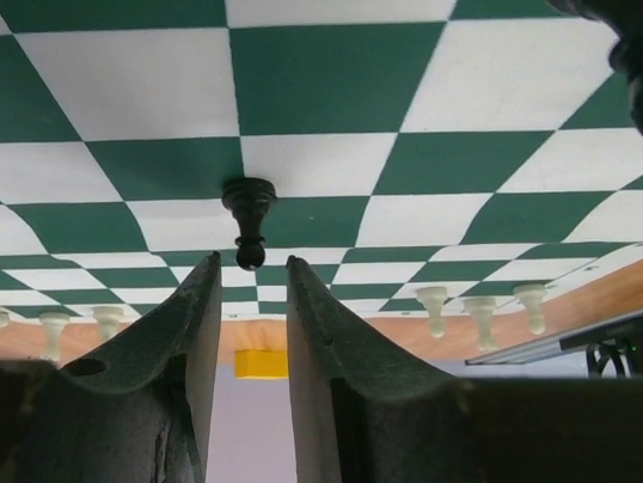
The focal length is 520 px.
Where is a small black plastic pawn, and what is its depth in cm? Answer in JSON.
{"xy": [247, 193], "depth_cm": 14.3}
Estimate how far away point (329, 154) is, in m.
0.13
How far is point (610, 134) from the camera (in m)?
0.12
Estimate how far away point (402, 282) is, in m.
0.26
